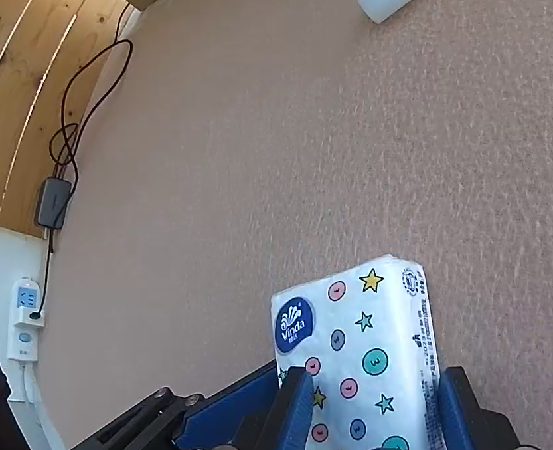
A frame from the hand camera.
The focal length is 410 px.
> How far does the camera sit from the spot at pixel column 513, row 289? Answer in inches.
4.1in
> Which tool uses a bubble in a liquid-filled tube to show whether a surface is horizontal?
a spirit level
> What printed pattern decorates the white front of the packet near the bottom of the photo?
colourful stars and round smiley faces
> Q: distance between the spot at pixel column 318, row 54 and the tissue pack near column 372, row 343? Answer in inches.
5.8in
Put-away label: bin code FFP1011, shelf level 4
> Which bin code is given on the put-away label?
FFP1011
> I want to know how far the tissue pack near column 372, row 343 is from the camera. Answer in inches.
4.3in
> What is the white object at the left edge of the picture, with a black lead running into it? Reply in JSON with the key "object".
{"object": "power strip"}
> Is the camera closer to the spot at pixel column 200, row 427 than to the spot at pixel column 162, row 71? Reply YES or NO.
YES
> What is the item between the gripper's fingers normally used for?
wiping hands or face
